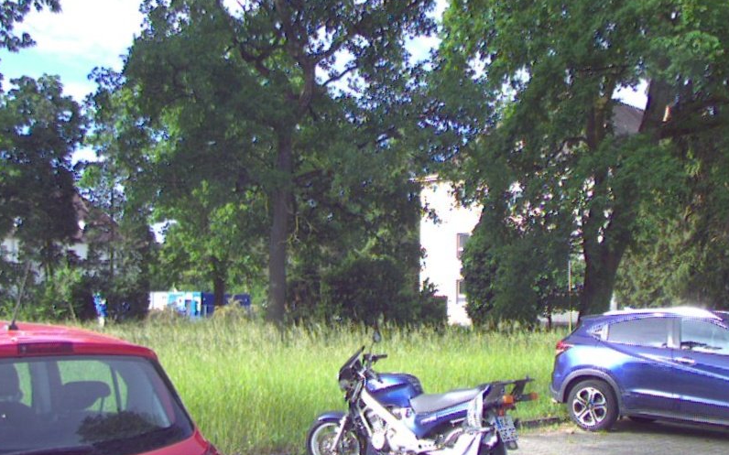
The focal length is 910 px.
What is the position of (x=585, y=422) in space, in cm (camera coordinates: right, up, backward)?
(288, -247, -1212)

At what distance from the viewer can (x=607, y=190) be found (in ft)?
99.9

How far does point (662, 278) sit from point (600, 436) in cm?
4095

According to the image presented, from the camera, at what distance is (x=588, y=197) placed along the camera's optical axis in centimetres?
3079

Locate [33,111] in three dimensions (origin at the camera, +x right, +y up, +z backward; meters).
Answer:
(-19.12, 6.49, -51.50)

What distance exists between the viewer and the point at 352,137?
25271mm

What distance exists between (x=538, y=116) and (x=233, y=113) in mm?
16612

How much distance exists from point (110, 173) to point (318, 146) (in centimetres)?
2398

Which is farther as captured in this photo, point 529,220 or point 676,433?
point 529,220

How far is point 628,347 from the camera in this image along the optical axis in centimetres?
1185

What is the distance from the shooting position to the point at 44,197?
5057 centimetres

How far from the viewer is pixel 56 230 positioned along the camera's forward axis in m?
49.7

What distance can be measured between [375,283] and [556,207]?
794 centimetres

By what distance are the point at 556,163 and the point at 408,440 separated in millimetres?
28185

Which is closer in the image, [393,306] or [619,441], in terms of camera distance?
[619,441]

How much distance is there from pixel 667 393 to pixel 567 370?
1.36 m

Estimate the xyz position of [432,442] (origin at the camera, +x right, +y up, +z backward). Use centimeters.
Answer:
(56, -172, -752)

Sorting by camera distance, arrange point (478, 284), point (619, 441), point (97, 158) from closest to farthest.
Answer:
point (619, 441), point (97, 158), point (478, 284)

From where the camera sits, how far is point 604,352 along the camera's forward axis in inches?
475

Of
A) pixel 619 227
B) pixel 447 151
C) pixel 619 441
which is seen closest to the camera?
pixel 619 441

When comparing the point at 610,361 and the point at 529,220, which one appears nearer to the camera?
the point at 610,361

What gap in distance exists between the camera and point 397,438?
7781 mm

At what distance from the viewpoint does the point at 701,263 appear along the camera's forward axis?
48.9 meters
